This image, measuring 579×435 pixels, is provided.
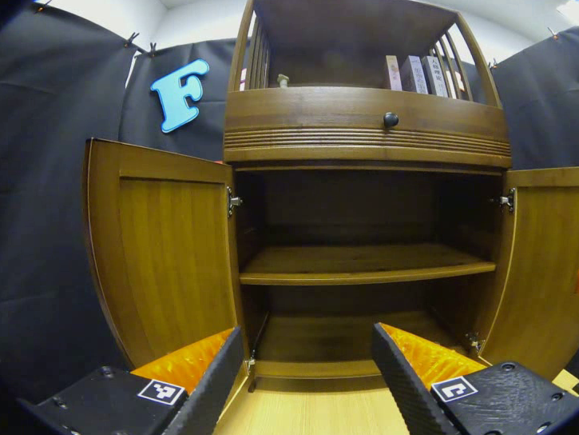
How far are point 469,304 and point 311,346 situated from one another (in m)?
0.426

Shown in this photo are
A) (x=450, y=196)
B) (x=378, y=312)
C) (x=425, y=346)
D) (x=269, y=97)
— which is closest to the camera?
(x=425, y=346)

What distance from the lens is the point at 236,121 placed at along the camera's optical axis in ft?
1.287

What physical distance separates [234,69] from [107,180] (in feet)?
1.194

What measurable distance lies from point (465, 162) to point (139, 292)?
0.517m

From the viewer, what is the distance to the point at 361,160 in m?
0.385

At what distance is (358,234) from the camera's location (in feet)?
2.448

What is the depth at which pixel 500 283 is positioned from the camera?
373mm

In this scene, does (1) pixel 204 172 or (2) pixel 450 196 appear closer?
(1) pixel 204 172

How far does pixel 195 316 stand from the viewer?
0.306m

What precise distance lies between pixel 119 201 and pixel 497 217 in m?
0.612

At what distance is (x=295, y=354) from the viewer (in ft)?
1.834

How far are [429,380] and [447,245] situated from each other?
2.113 ft

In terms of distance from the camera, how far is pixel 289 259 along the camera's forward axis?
558mm

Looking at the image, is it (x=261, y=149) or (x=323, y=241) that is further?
(x=323, y=241)

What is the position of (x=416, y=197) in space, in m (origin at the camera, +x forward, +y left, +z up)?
(0.727, -0.396, 0.070)

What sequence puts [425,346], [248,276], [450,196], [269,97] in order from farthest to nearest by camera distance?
[450,196] > [248,276] > [269,97] > [425,346]

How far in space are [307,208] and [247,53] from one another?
0.515 m

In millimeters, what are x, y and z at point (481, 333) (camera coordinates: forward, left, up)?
(406, -431, -304)

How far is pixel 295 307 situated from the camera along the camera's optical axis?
765 mm

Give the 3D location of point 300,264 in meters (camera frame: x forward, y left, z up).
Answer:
(0.518, -0.022, -0.109)

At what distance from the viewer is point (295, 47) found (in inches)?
25.72

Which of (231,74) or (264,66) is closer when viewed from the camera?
(231,74)
